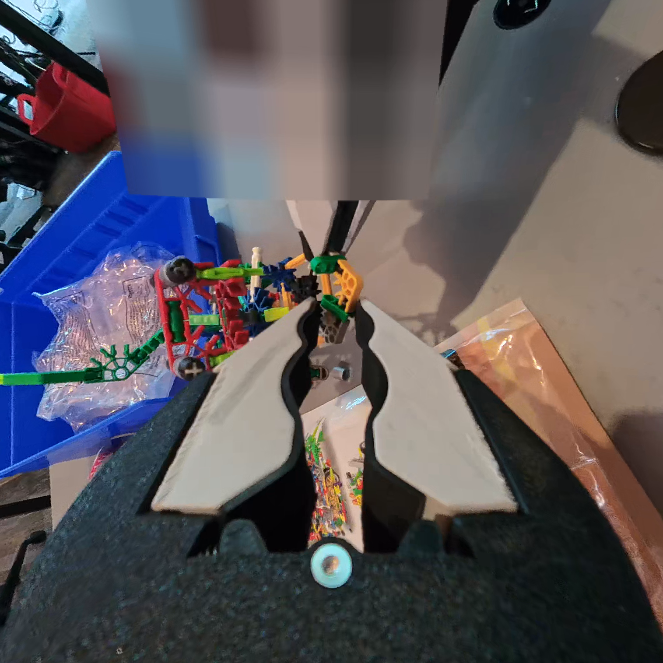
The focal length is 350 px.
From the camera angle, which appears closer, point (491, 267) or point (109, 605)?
point (109, 605)

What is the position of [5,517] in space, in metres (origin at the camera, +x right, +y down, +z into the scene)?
(-1.330, 0.763, 1.456)

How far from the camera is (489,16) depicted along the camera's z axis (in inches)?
9.77

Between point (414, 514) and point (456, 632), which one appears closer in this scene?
point (456, 632)

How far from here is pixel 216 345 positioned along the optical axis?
0.491 ft

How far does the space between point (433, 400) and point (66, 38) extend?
3.852 metres

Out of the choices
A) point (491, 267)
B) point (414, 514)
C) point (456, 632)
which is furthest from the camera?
point (491, 267)

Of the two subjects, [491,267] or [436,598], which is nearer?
[436,598]

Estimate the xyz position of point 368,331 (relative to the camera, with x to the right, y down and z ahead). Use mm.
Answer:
(13, 0, 118)

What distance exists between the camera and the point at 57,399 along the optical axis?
12.73 inches

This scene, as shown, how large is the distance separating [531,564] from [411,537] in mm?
19

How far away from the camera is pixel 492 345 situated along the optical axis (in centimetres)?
20.1

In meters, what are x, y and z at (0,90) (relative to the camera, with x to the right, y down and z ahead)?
(-2.140, -1.559, 2.388)

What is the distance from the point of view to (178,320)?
14.6 centimetres

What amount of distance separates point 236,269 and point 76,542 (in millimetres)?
113

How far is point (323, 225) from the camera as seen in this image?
0.129 meters

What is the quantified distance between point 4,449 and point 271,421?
44.1cm

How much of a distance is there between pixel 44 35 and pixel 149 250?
1.012 meters

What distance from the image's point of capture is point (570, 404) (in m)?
0.178

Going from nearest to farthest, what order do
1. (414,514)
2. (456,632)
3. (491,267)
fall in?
(456,632) < (414,514) < (491,267)

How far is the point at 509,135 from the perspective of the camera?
0.229m

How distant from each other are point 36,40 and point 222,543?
1.348 metres

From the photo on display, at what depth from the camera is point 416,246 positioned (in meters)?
0.251
